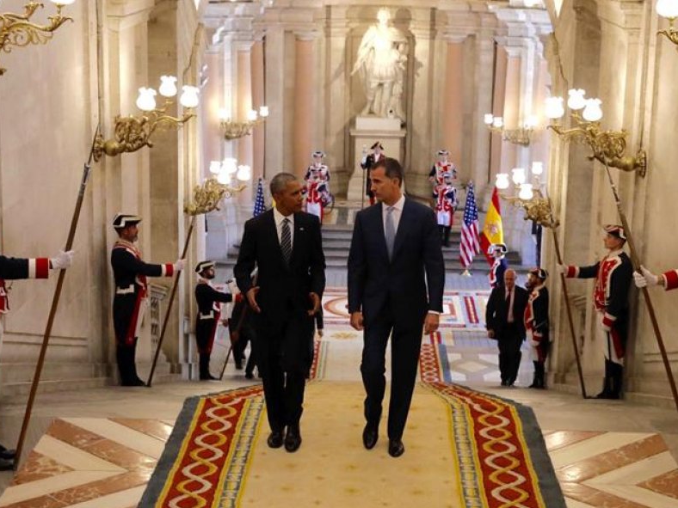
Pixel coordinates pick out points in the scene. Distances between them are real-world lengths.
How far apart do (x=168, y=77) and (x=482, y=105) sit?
14.2 m

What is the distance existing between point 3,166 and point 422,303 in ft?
10.8

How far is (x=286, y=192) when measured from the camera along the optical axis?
22.2 ft

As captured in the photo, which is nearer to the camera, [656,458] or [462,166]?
[656,458]

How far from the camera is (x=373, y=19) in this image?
25.8 meters

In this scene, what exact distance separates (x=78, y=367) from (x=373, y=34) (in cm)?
1505

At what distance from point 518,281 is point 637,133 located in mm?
10098

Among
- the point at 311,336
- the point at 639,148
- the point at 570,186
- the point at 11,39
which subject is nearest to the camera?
the point at 311,336

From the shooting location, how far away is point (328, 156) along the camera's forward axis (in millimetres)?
26009

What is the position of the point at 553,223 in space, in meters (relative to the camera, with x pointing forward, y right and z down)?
(13.92, 2.44, -0.34)

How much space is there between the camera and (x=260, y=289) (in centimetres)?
688

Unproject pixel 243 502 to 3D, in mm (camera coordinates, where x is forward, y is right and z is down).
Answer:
(6362, -492, 1287)

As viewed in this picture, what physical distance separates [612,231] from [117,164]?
15.4 feet

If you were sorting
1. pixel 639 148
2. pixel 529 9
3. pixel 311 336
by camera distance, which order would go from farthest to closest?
1. pixel 529 9
2. pixel 639 148
3. pixel 311 336

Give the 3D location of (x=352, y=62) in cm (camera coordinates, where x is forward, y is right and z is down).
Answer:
(2605, 28, -407)

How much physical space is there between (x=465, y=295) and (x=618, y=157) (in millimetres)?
9287

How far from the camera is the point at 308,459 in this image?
6.93 metres

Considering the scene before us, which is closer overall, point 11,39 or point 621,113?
point 11,39

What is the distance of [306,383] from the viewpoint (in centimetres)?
962

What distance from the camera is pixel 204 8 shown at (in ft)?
52.0

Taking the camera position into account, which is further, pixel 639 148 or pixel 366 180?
pixel 366 180

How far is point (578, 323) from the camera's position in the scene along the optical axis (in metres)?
13.8

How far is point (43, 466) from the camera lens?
6860 mm
